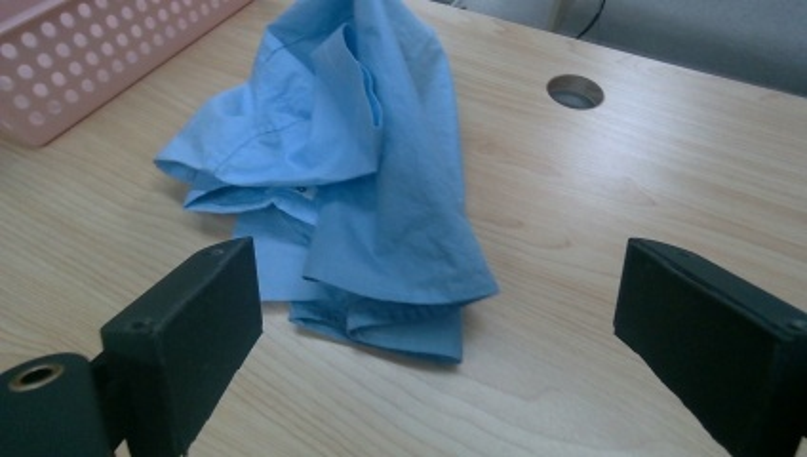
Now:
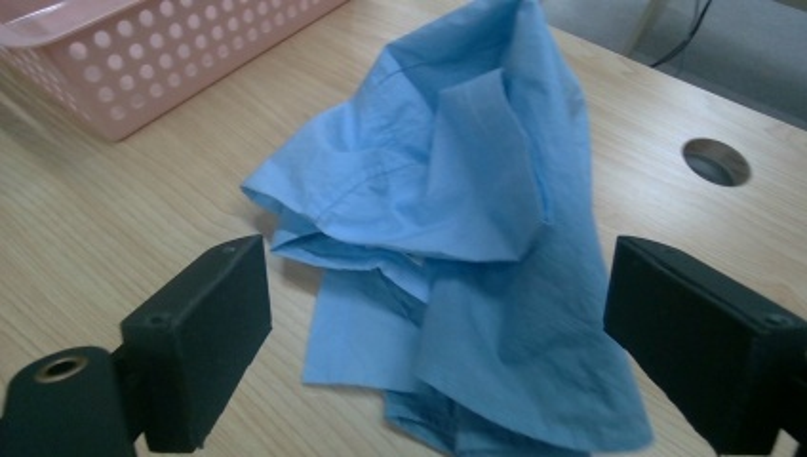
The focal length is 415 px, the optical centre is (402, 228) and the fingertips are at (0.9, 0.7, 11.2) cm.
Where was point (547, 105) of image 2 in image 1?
[380, 44]
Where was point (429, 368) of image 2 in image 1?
[315, 268]
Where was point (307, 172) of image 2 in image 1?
[205, 136]
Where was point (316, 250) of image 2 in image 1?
[225, 202]
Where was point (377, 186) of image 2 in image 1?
[268, 140]
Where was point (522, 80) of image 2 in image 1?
[362, 30]
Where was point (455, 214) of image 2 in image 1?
[332, 150]
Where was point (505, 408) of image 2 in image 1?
[376, 286]
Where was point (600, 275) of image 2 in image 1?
[435, 166]
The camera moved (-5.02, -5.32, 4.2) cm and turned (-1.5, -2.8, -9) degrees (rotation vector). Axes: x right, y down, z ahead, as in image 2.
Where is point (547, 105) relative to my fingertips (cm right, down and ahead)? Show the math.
Match in image 1: (380, 44)
Lens distortion: small
With the camera's turn undone = (380, 44) rotated by (1.5, 2.8, 9) degrees = (430, 31)
Shift in x = 430 - 547 = -117 px
Pixels from centre = 430 - 402 = 28 px
Depth = (focal length × move right - pixels from centre × move ahead) / shift = (415 × (-5.02) - 28 × 4.2) / (-117) = (-2083.3 - 117.6) / (-117) = -2200.9 / (-117) = 18.8 cm
Right of the camera = (x - centre x) × depth / focal length = (547 - 402) × 18.8 / 415 = 6.6 cm
Down from the camera = (y - centre y) × depth / focal length = (105 - 228) × 18.8 / 415 = -5.6 cm
Offset = (right, down, depth) - fingertips = (6.6, -5.6, 18.8) - (0.9, 0.7, 11.2) = (5.7, -6.3, 7.6) cm
If I closed now, would that point be between the fingertips? no
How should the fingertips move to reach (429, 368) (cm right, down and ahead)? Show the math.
Match in image 1: (315, 268)
Lens distortion: small
With the camera's turn undone = (315, 268) rotated by (1.5, 2.8, 9) degrees = (332, 244)
Shift in y = 244 - 368 = -124 px
Pixels from centre = 244 - 228 = 16 px
Depth = (focal length × move down - pixels from centre × move ahead) / shift = (415 × (-5.32) - 16 × 4.2) / (-124) = (-2207.8 - 67.2) / (-124) = -2275 / (-124) = 18.3 cm
Right of the camera = (x - centre x) × depth / focal length = (429 - 402) × 18.3 / 415 = 1.2 cm
Down from the camera = (y - centre y) × depth / focal length = (368 - 228) × 18.3 / 415 = 6.2 cm
Offset = (right, down, depth) - fingertips = (1.2, 6.2, 18.3) - (0.9, 0.7, 11.2) = (0.3, 5.5, 7.1) cm
If I closed now, would that point be between the fingertips? no
